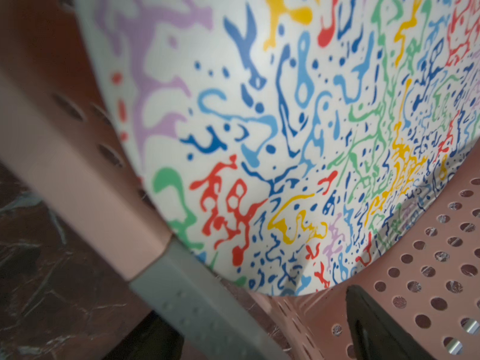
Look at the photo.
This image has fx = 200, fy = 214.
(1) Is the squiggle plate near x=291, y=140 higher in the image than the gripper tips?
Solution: Yes.
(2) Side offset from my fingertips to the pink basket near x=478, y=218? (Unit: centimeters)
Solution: I'd say 16.2cm to the right.
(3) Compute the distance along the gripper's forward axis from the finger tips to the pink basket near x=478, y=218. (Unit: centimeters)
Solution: I'd say 6.3cm.
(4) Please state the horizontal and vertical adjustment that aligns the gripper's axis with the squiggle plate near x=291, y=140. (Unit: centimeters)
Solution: Go 0.9cm to the right and 6.6cm up.
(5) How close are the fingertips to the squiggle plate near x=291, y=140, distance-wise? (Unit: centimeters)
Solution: The squiggle plate near x=291, y=140 is 6.8cm away.
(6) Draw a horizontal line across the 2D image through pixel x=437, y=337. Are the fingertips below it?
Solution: No.
